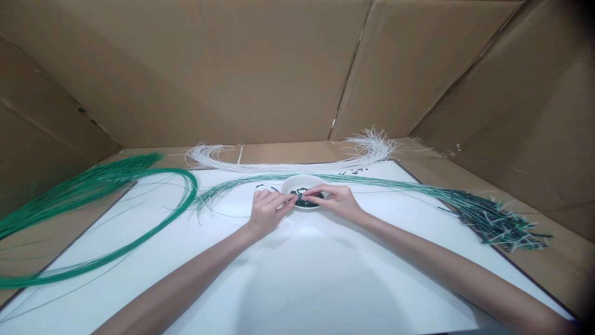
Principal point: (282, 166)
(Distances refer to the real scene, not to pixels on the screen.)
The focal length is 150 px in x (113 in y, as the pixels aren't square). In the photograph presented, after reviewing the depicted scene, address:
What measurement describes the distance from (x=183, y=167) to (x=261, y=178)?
0.846 feet

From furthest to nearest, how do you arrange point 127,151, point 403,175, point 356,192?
1. point 127,151
2. point 403,175
3. point 356,192

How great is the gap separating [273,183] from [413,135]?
2.151ft

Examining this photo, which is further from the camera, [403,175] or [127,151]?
[127,151]

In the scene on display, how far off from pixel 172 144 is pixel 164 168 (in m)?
1.032

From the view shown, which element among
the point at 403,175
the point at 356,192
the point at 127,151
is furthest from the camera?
the point at 127,151

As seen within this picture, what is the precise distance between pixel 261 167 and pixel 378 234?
0.334 m

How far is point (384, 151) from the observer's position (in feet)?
1.573

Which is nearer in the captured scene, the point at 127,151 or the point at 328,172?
the point at 328,172

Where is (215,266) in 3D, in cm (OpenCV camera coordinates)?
(-9.9, 19.7, 21.8)

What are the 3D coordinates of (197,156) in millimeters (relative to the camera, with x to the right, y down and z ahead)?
(-280, -47, 487)

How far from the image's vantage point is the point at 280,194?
26.4 centimetres

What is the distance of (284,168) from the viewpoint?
17.50 inches

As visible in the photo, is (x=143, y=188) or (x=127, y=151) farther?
(x=127, y=151)

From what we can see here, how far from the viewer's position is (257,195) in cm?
28.6

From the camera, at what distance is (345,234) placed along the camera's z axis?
0.281 meters

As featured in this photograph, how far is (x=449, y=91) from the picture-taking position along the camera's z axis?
1.522ft

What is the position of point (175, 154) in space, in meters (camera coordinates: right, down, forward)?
(-0.378, -0.061, 0.521)

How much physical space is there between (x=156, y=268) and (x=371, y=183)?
19.24 inches

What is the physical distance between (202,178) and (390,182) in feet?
1.718

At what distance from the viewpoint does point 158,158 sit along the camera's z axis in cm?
49.5

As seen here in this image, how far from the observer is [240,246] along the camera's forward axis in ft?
0.803

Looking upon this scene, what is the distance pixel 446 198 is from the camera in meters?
0.344
